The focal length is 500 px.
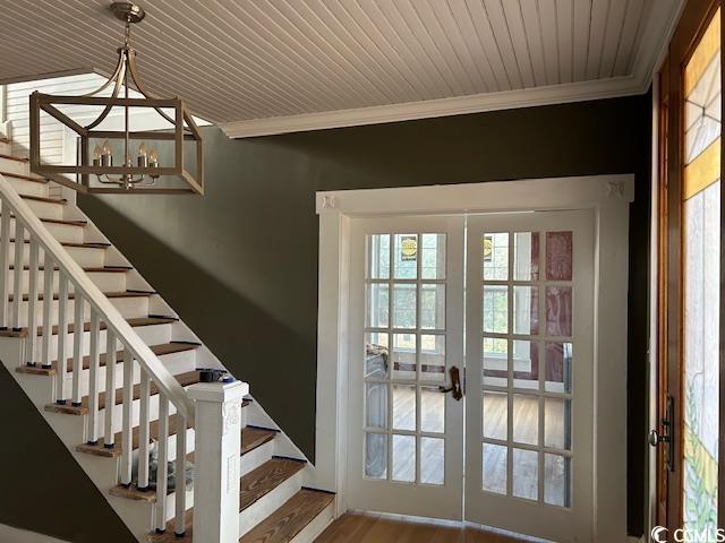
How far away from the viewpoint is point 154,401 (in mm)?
3209

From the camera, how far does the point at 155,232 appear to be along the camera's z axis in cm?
394

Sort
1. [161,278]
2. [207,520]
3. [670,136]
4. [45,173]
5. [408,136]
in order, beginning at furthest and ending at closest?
[161,278], [408,136], [207,520], [670,136], [45,173]

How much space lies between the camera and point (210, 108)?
325 cm

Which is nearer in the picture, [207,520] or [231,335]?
[207,520]

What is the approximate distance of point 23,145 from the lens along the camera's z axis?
4445mm

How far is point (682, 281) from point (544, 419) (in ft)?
4.96

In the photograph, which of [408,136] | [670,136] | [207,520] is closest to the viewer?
[670,136]

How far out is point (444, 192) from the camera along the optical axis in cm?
314

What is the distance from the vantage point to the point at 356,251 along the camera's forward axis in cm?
344

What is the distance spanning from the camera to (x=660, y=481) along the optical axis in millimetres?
2072

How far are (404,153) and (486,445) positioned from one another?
1920 millimetres

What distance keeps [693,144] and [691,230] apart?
0.27m

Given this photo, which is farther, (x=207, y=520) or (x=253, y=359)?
(x=253, y=359)

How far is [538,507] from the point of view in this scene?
2992 mm

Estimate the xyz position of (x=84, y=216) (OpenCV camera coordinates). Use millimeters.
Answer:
(-2292, -453, 4156)

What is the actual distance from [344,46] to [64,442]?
2.53 metres

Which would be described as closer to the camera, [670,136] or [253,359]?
[670,136]

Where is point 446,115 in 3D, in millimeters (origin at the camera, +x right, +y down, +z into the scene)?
(525, -969, 3139)

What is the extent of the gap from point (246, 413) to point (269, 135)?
2.00 metres

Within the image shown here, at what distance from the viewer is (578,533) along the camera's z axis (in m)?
2.90

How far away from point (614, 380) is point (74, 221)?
4.12 meters

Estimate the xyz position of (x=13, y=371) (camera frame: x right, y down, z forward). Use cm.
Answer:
(-194, 56, 280)
